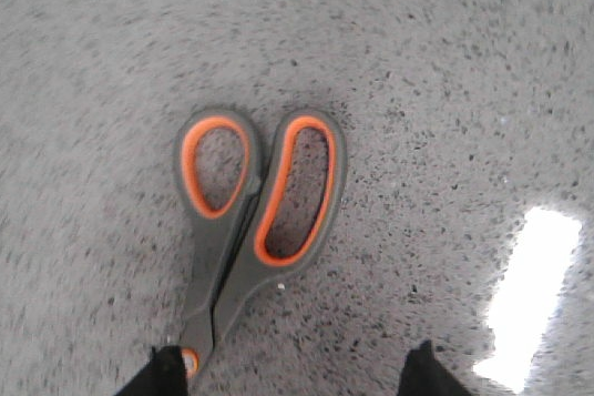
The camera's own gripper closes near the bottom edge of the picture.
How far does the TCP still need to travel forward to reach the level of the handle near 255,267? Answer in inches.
4.5 inches ahead.
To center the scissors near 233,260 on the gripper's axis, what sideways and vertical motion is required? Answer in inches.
Go 1.0 inches to the left and 0.9 inches down.
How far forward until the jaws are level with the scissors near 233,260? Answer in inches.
4.8 inches along the approach axis.
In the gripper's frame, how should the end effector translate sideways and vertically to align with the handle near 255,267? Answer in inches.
The alignment correction needed for the handle near 255,267 in the tool frame is 0.6 inches to the left and 0.9 inches down.
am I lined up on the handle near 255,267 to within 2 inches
yes
